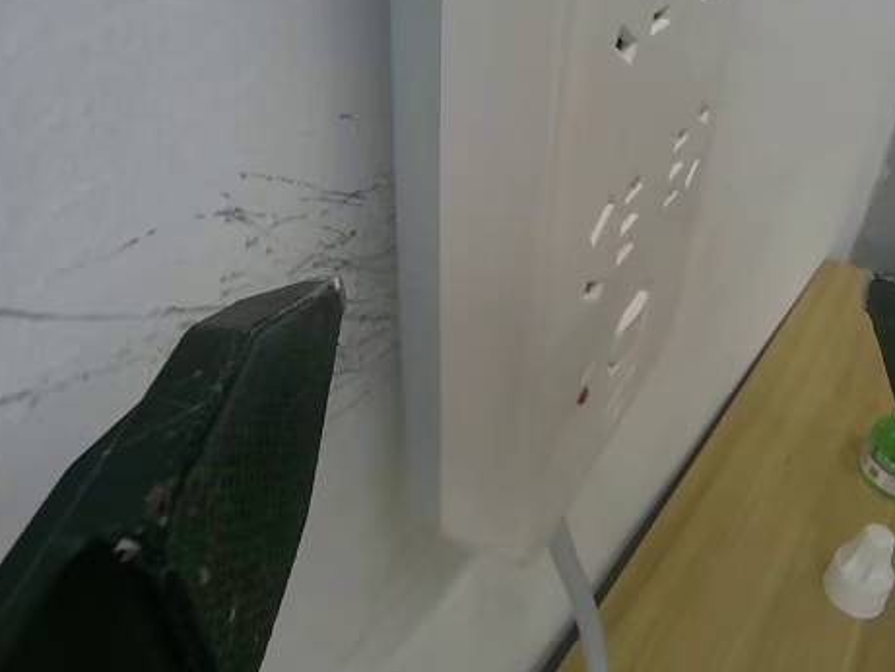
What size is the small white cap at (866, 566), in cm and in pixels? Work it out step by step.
Real span ≈ 4.1 cm
Endpoints: (843, 612), (886, 527)
Span in pixels = √((886 − 843)² + (612 − 527)²) = 95 px
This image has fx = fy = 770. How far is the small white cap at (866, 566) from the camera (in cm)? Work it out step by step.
Depth = focal length × real span / span in pixels = 770 × 4.1 / 95 = 33.2 cm
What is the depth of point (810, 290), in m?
0.56
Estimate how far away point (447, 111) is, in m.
0.11
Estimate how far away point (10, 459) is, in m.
0.08
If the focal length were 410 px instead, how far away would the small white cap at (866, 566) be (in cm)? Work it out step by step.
Depth = focal length × real span / span in pixels = 410 × 4.1 / 95 = 17.7 cm
